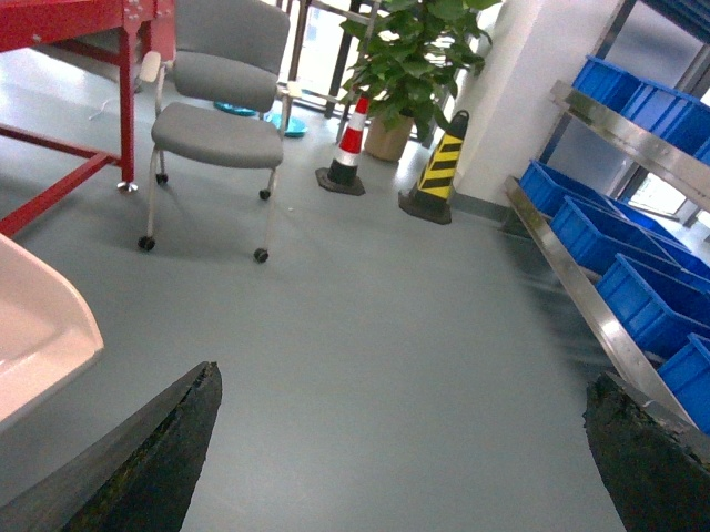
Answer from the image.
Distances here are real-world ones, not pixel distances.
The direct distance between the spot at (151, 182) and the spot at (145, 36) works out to 0.6 m.
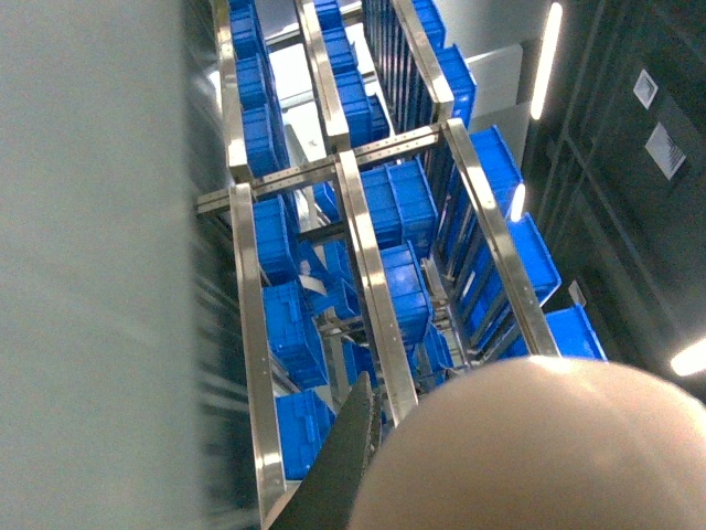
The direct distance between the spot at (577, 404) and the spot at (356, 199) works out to 2.0 m.
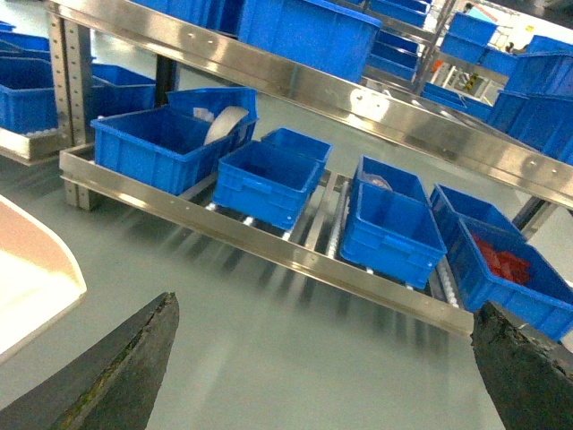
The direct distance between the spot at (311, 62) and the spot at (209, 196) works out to 0.7 m.
